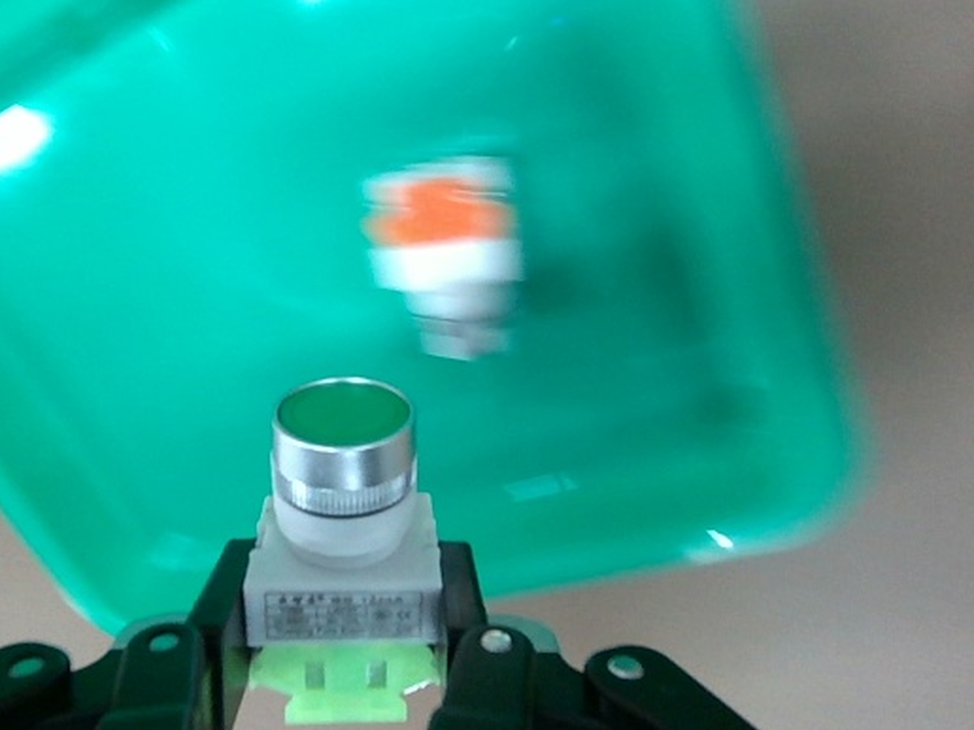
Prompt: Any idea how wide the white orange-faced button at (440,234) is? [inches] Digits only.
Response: 2.1

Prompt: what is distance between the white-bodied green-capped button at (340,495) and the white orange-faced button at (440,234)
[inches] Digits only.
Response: 4.7

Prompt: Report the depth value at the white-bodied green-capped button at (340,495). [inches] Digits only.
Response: 5.0

